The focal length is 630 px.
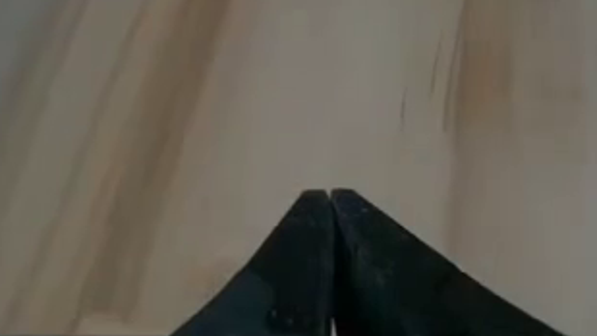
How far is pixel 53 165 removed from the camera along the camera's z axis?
0.929 ft

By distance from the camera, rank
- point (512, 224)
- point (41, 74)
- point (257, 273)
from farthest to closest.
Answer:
1. point (41, 74)
2. point (512, 224)
3. point (257, 273)

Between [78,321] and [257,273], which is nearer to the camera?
[257,273]

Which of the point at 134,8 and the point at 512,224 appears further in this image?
the point at 134,8

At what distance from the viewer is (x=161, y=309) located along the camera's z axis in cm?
23.8

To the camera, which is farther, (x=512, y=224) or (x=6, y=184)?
(x=6, y=184)

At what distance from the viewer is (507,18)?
0.846 ft

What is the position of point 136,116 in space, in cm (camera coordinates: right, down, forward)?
(-7.5, -2.4, 28.4)

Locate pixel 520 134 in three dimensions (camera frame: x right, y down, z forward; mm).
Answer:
(82, -13, 234)

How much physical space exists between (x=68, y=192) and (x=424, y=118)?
15.6 centimetres

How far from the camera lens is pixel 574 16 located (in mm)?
250

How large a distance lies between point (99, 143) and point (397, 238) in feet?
0.73

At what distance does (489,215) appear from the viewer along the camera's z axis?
0.22 metres

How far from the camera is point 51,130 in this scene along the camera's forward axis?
0.29 metres

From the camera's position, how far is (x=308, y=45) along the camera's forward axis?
10.95 inches

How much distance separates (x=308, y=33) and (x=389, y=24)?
0.04 m

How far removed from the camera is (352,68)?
0.875 feet

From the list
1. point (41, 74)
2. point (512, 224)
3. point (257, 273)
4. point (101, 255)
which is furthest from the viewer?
point (41, 74)

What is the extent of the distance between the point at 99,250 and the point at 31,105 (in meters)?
0.10

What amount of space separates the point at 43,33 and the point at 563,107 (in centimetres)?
26.0

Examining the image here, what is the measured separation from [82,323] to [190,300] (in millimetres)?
45

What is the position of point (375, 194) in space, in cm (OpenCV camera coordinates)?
(2.9, 0.9, 23.8)

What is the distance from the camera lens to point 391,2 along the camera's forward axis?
277 mm
